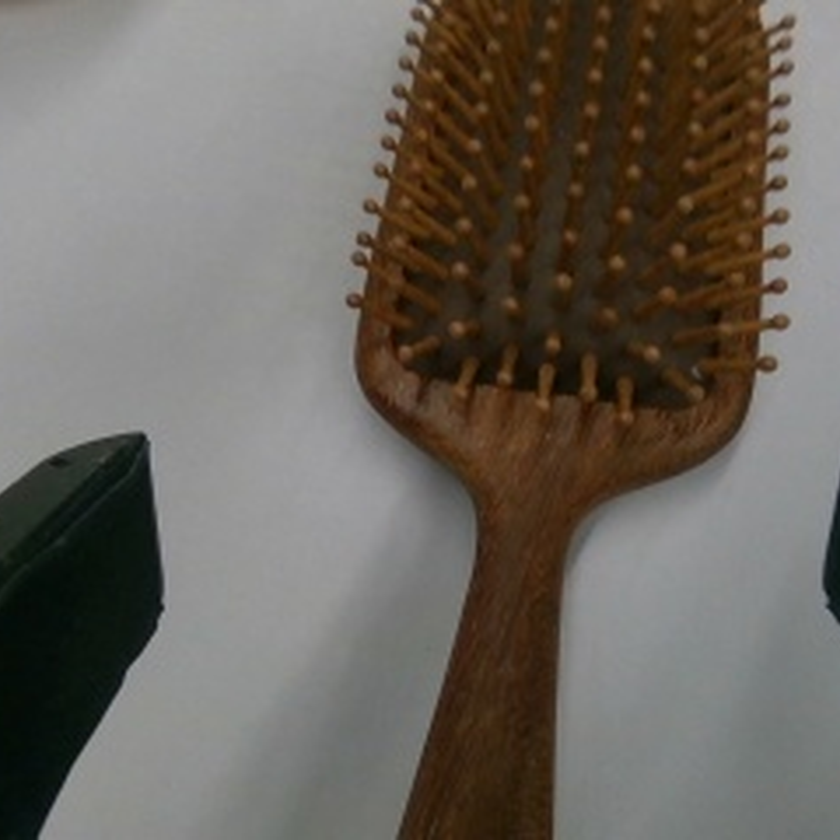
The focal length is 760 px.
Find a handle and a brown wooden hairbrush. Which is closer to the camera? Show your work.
Handle: at (484, 778), depth ≈ 13.2 cm
Brown wooden hairbrush: at (565, 253), depth ≈ 16.7 cm
Depths: 13.2 < 16.7
Closer to the camera: handle
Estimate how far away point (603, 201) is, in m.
0.174
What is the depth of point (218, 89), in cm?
21.4
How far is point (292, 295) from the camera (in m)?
0.188
